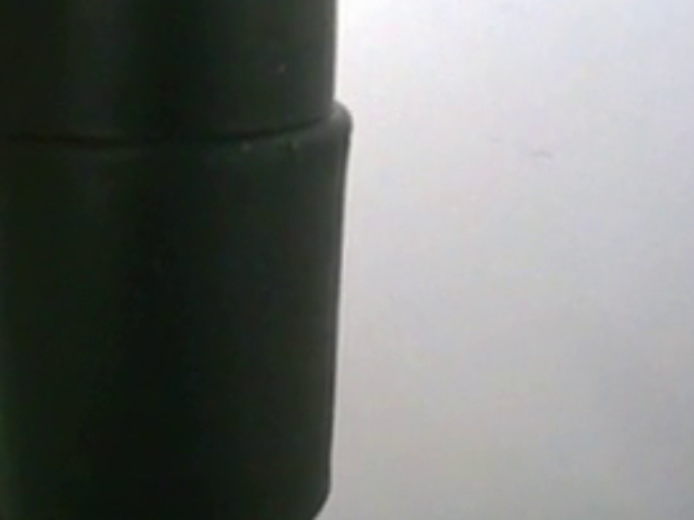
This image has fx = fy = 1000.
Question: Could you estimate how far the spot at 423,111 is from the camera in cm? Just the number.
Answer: 66.9

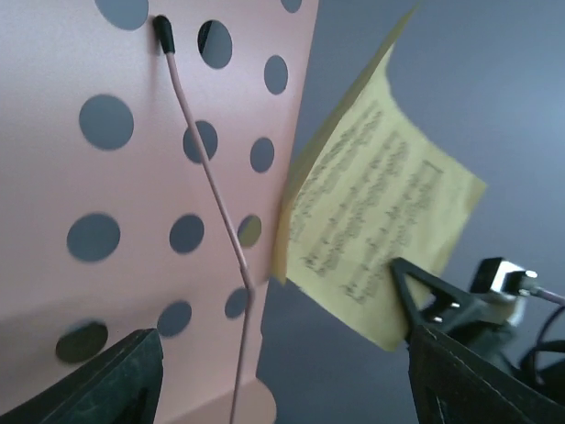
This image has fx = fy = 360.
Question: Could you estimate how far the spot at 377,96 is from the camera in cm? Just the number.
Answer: 35.4

